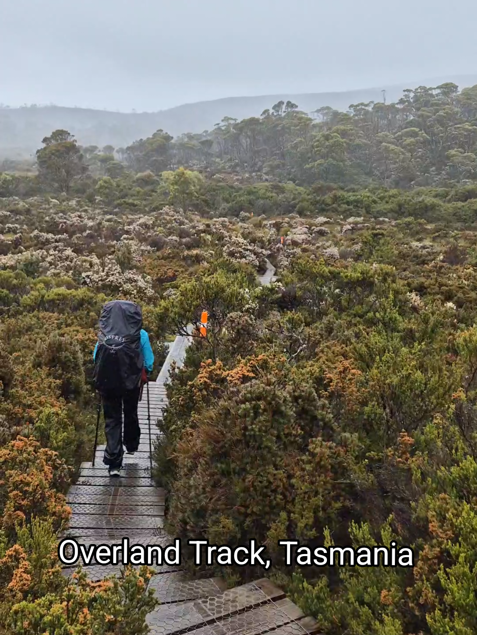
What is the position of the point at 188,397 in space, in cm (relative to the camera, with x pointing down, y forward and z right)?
(87, 493, -54)

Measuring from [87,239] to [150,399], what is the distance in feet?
52.3

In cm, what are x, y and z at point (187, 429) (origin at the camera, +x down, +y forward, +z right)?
(107, 432, -49)

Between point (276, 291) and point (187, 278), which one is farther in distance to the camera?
point (187, 278)

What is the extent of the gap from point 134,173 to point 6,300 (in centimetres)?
6416

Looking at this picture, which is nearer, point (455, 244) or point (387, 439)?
point (387, 439)

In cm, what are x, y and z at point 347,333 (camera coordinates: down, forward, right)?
(21, 629, 151)

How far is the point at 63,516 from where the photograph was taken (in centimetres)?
320

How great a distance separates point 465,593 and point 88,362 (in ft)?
19.7

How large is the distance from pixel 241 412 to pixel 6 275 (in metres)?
10.1

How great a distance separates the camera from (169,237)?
21.0 meters

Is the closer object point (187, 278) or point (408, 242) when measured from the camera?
point (187, 278)

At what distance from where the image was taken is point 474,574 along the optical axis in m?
2.07

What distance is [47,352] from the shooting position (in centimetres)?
641

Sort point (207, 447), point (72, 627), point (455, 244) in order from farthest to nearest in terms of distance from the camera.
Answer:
point (455, 244), point (207, 447), point (72, 627)

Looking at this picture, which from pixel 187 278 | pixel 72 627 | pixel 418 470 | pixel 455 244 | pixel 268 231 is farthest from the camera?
pixel 268 231

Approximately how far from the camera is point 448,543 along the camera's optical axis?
2.27m

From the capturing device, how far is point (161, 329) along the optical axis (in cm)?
764

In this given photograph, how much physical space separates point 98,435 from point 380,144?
6714 centimetres

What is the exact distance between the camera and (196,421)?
166 inches

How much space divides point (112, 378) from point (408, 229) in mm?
24893

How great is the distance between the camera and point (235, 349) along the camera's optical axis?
5742mm

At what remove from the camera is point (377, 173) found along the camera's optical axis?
61.2 meters
